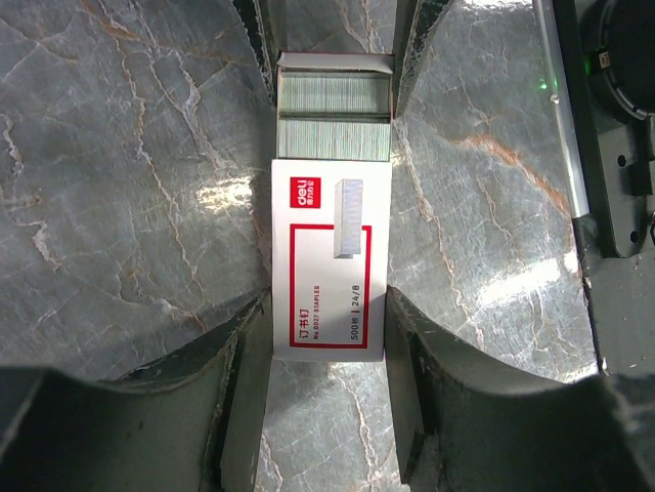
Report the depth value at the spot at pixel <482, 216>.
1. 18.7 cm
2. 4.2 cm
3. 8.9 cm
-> 1.
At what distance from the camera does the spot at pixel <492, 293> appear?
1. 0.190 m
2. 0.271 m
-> 1.
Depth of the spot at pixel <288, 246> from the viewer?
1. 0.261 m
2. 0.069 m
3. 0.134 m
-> 3.
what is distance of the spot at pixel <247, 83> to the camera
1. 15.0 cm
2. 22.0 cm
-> 1.
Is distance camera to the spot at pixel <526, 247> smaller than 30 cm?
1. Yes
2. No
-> 1.
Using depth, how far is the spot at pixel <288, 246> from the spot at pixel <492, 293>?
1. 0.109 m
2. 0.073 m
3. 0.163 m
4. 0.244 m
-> 1.
